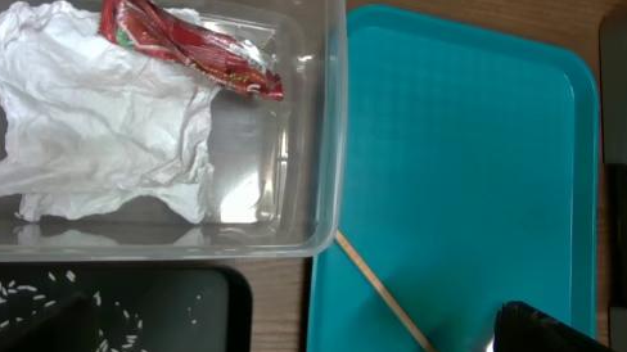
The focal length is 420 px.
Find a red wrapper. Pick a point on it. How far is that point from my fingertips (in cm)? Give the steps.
Where the fingertips would meet: at (294, 317), depth ≈ 9.5 cm
Red wrapper: at (138, 26), depth ≈ 28.2 cm
Forward = object depth - fingertip depth = 28.2 - 9.5 = 18.7 cm
Right of the fingertips ≈ -10.8 cm
Down from the fingertips ≈ -13.1 cm
Total distance = √(forward² + right² + down²) = √(18.7² + (-10.8)² + (-13.1)²) = 25.3 cm
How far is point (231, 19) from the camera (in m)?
0.333
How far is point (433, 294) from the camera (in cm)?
37.5
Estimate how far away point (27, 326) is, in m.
0.074
